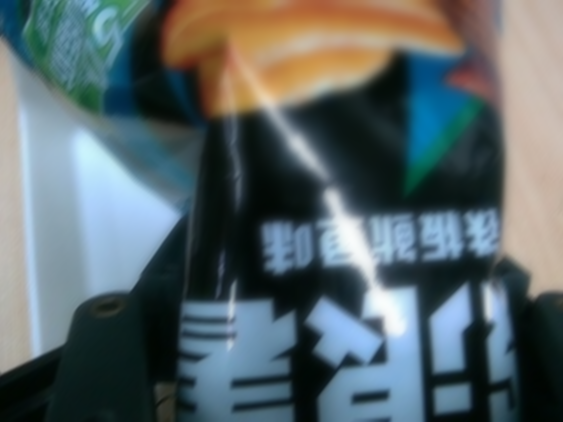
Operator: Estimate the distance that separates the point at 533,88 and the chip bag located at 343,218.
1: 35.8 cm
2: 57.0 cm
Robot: 1
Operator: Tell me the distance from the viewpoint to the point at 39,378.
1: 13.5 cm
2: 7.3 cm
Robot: 2
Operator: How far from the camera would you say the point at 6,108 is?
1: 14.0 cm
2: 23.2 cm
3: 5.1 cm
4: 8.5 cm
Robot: 2
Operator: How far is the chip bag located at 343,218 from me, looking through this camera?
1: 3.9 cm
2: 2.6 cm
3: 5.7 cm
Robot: 3
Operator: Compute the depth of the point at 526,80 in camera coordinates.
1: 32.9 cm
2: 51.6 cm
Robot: 1
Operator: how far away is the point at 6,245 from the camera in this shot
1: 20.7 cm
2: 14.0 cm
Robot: 1
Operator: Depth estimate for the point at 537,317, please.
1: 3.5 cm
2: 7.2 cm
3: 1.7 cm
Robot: 2
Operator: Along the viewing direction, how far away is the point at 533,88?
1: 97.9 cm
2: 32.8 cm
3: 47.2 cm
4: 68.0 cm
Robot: 2
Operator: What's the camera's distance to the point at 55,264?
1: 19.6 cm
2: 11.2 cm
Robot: 1
